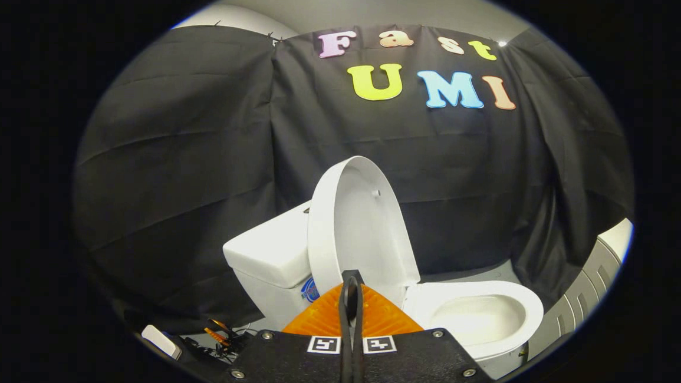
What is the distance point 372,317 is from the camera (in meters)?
0.09

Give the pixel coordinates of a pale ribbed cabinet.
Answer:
[586, 291]

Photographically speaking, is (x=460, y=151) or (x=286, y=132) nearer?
(x=460, y=151)

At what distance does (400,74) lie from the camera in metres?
0.93

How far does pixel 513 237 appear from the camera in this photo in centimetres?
88.7

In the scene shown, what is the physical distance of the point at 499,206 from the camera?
886 millimetres

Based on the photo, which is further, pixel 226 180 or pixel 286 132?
pixel 286 132

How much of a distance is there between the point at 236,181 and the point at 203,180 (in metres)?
0.19

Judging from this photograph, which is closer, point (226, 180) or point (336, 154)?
point (226, 180)

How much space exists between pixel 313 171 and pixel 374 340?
107.2 cm

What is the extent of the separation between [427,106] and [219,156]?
3.773ft

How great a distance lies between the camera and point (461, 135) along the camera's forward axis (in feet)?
2.94

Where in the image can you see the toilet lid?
(357, 226)

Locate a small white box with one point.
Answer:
(162,342)

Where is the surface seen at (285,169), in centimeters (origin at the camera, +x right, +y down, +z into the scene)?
(-32.4, -14.7, 109.1)

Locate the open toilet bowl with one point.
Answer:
[482, 314]

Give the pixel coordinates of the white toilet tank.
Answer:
[268,258]

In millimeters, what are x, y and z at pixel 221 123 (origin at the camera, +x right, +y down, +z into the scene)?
(-624, -417, 813)

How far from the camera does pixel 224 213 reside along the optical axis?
0.85 m

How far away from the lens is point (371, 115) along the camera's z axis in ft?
3.26

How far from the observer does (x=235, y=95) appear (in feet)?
2.78

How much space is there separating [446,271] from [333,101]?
55.44 inches
